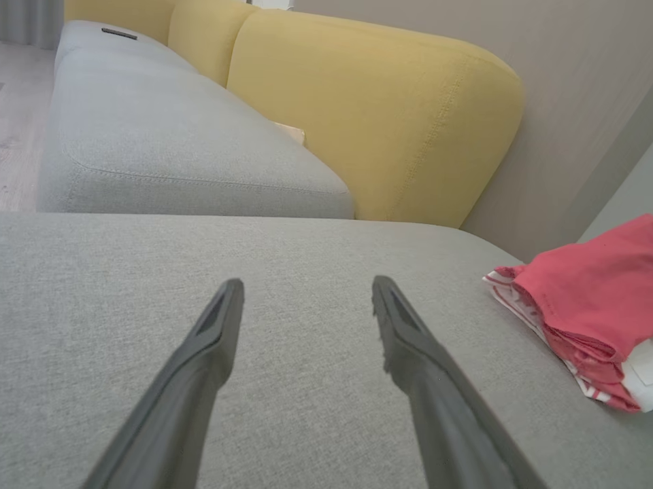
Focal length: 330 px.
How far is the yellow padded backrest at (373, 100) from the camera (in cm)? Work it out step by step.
Physical size: about 42.7 cm
Opposite edges: (355, 202), (387, 26)
Size in pixels = sqrt((387 - 355)^2 + (202 - 26)^2) = 179 px
Depth = focal length * physical size / size in pixels = 330 * 42.7 / 179 = 78.7 cm
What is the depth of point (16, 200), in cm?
86.9
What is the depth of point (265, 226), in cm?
37.1
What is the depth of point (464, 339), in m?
0.28
